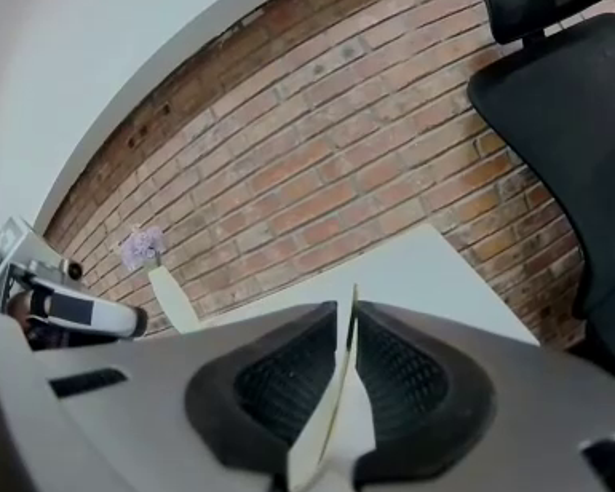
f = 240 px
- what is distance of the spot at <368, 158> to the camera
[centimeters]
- 52.4 cm
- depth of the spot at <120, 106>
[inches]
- 22.0 in
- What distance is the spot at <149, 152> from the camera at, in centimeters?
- 69.3 cm
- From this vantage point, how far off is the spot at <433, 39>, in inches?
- 15.2 in
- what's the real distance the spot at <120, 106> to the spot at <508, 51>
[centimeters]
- 109.0 cm
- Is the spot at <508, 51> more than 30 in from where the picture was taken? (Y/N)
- N
